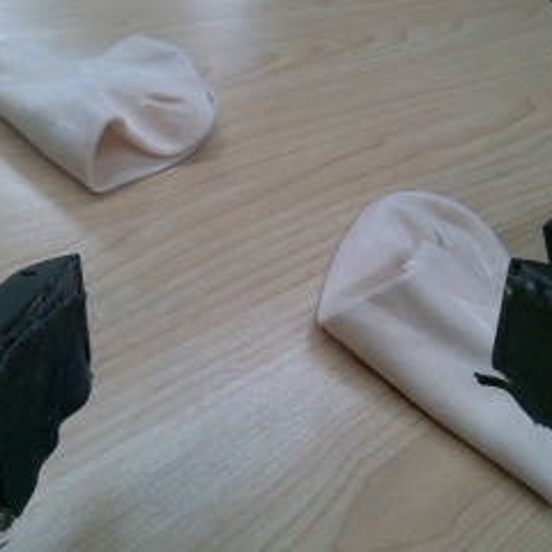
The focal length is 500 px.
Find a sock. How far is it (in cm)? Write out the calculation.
Location: (113, 109)
Endpoints: (3, 117), (215, 113)
Size in the image = √((215 − 3)² + (117 − 113)²) = 212 px
Physical size ≈ 8.7 cm
Distance from the camera = focal length × physical size ÷ size in the image = 500 × 8.7 ÷ 212 = 20.5 cm
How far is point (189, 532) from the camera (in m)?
0.124
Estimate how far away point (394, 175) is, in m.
0.237
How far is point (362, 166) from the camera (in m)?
0.238
